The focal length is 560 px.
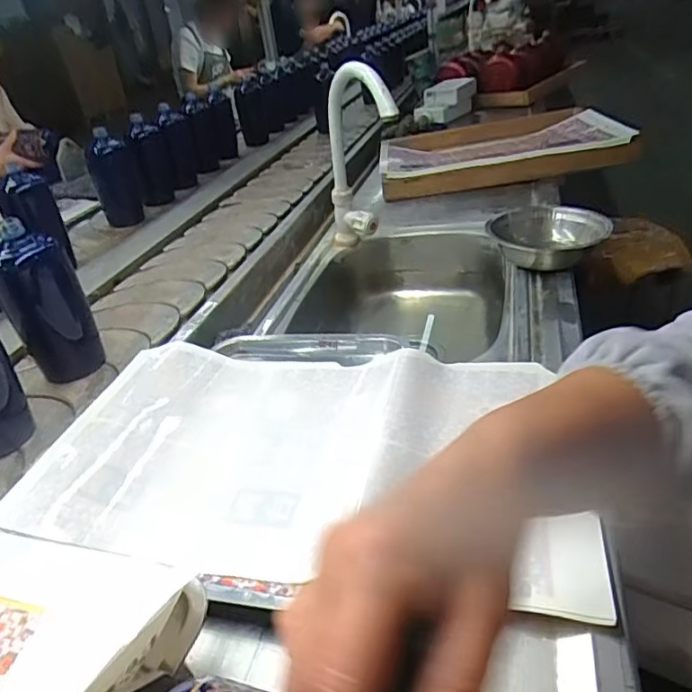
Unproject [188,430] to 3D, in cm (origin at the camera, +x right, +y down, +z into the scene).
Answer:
(-16.5, 8.8, 58.1)

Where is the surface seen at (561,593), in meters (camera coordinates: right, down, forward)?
(0.141, 0.162, 0.364)

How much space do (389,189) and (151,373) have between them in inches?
27.93

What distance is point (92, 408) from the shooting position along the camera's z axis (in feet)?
1.928

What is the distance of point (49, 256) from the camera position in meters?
0.636

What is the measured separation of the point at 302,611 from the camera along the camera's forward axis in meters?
0.197

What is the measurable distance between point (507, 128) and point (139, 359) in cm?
114.1

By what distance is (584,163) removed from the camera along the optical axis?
1047 mm

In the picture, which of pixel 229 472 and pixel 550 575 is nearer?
pixel 550 575

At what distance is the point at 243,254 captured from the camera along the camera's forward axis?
3.171 feet

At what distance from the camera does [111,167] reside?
1180mm

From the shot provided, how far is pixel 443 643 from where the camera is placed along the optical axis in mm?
185

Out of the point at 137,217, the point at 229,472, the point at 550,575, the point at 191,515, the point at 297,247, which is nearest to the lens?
the point at 550,575

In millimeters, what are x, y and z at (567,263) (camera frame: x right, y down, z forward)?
(300, -111, 754)

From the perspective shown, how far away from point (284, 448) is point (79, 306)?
328mm

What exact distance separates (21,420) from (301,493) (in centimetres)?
32.6

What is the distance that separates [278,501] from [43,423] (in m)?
0.303

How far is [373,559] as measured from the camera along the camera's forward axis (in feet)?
0.591

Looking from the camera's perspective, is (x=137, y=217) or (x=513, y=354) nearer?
(x=513, y=354)

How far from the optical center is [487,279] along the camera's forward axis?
3.280 ft

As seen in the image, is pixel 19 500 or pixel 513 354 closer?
pixel 19 500

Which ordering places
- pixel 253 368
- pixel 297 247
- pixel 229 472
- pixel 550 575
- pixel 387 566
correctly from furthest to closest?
1. pixel 297 247
2. pixel 253 368
3. pixel 229 472
4. pixel 550 575
5. pixel 387 566

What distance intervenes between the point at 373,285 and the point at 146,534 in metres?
0.644
